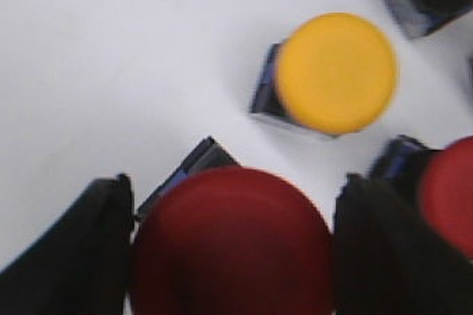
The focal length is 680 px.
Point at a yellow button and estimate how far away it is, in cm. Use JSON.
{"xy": [337, 70], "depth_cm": 21.2}
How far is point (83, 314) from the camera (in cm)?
9.1
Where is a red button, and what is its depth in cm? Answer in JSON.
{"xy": [231, 277], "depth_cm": 11.5}
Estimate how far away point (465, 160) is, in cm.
21.1
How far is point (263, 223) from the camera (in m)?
0.117
